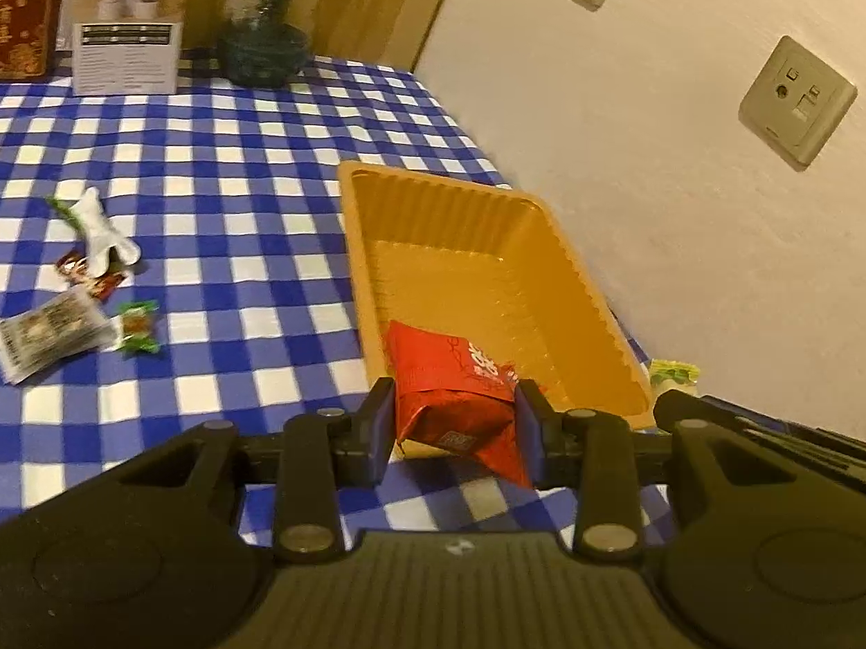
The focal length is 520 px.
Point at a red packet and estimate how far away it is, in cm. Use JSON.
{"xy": [455, 391], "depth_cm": 14.0}
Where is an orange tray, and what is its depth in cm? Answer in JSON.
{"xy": [593, 304], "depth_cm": 41.9}
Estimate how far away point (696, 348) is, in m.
0.45
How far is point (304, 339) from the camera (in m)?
0.36
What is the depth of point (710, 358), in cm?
43.7
